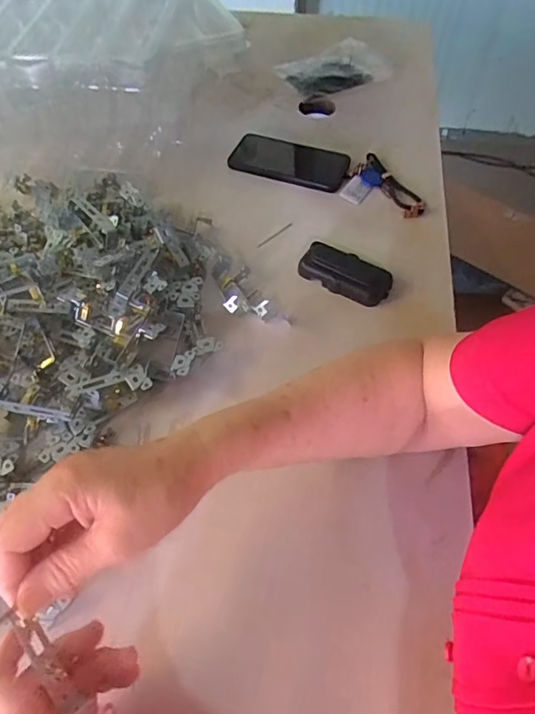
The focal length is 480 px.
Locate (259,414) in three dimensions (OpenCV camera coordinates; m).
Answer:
(-0.006, 0.041, 0.345)

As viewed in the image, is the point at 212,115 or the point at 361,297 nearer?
the point at 361,297

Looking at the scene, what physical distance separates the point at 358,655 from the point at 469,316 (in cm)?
85.0

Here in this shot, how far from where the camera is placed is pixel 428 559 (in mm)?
402

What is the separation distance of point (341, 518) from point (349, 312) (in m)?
0.235

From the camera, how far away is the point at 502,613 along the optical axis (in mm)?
269

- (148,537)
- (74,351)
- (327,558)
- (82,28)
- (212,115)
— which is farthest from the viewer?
(212,115)

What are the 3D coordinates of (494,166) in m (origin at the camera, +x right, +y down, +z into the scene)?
(1.062, -0.889, 2.261)

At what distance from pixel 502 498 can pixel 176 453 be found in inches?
8.22

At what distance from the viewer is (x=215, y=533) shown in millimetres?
412

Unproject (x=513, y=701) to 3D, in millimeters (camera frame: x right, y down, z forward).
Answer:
(124, 173, 243)

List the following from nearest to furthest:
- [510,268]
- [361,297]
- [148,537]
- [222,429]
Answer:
1. [148,537]
2. [222,429]
3. [361,297]
4. [510,268]

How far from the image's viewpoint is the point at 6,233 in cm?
62.7

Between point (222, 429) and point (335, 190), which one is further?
point (335, 190)

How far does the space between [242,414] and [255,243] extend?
1.106 feet

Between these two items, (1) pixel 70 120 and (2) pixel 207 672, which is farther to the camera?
(1) pixel 70 120

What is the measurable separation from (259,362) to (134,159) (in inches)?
14.41

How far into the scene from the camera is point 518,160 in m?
2.243

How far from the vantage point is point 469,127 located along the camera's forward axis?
207.1 cm

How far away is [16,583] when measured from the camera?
0.914ft

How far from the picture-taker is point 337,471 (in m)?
0.436

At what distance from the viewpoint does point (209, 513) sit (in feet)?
1.372

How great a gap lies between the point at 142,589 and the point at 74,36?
0.665m
